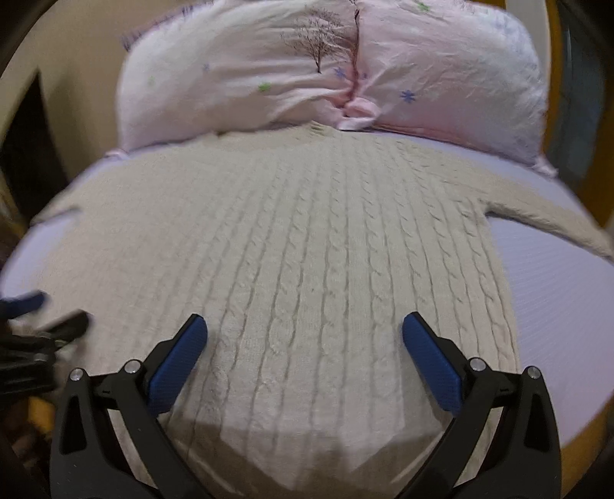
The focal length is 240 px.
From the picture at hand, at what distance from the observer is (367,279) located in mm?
154

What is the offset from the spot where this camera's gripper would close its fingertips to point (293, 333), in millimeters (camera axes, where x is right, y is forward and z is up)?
(-8, 1, -10)

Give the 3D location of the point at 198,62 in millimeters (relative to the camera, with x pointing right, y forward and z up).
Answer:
(-188, 284, 334)

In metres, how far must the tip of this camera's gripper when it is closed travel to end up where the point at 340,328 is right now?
0.021

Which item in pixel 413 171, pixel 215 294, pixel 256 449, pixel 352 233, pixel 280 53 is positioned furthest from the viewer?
pixel 280 53

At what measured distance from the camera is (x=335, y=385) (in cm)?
10.9

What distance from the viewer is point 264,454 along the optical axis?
0.275 feet

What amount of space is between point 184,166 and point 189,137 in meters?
0.148

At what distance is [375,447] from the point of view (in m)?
0.083

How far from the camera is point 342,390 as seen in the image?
107 mm

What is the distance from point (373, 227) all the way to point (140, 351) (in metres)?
0.193

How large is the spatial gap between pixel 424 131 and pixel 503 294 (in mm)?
333

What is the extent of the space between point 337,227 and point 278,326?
0.303 feet

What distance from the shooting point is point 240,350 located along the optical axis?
12.2cm

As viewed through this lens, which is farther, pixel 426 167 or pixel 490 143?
pixel 490 143

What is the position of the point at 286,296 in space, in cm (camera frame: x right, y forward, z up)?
(-1.2, 14.7, -2.8)

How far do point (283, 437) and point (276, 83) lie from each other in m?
0.434

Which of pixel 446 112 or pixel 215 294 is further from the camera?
pixel 446 112

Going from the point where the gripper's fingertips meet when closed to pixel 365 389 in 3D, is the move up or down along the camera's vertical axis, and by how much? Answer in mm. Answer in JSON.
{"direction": "down", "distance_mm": 35}

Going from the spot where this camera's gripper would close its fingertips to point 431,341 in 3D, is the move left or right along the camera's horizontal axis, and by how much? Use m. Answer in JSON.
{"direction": "right", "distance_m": 0.055}

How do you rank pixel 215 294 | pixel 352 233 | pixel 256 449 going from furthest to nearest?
pixel 352 233 → pixel 215 294 → pixel 256 449

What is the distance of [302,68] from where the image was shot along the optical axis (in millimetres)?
311

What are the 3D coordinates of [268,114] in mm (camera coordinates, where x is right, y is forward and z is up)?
(-64, 351, 234)

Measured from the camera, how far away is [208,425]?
91 mm

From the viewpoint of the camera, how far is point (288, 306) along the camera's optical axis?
0.466 ft

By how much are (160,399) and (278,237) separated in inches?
5.45

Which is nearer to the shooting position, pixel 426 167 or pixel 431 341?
pixel 431 341
